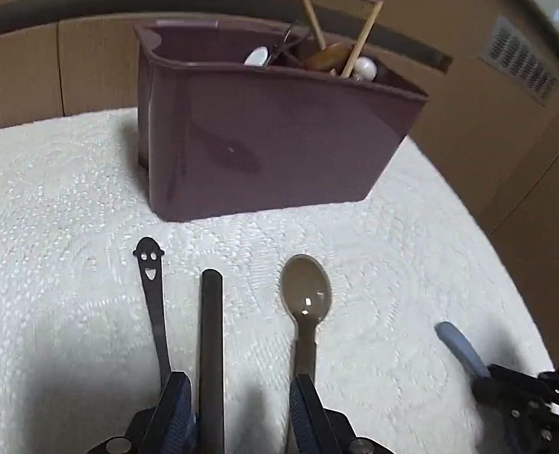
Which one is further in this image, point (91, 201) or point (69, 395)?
point (91, 201)

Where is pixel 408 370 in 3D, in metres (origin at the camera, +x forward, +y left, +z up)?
(0.183, -0.081, -0.083)

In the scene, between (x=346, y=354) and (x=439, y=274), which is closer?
(x=346, y=354)

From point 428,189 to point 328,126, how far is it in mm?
191

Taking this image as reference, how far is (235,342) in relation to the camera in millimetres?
163

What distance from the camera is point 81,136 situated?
0.241 meters

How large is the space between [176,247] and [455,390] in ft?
0.659

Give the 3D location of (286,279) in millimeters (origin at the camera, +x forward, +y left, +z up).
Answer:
(197, -4, -30)

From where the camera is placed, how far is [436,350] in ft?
0.655

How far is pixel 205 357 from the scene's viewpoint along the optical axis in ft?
0.489

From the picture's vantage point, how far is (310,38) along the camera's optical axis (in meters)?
0.229

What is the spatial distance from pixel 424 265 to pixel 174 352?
7.78 inches

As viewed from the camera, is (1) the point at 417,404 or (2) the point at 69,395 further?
(1) the point at 417,404

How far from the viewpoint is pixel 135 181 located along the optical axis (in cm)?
21.9

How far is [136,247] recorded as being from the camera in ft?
0.604

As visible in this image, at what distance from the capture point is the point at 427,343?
201 millimetres

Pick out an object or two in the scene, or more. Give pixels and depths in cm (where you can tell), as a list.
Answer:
- dark brown spoon (210, 448): 12.0 cm
- white lace cloth (15, 261)

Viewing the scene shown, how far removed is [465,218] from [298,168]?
0.715 feet
